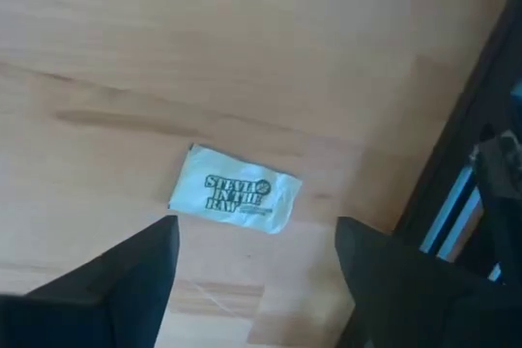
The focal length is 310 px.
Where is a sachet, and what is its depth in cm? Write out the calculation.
Pixel: (234, 202)
Edge pixels: (179, 175), (291, 212)
Size in pixels = √((291 - 179)² + (212 - 175)²) = 118 px
True size ≈ 5.8 cm
Distance = focal length × true size / size in pixels = 310 × 5.8 / 118 = 15.2 cm
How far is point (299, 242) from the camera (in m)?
0.161
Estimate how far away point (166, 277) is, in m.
0.086
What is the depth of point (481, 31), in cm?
13.1
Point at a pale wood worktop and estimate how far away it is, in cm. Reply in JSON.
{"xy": [69, 88], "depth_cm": 12.1}
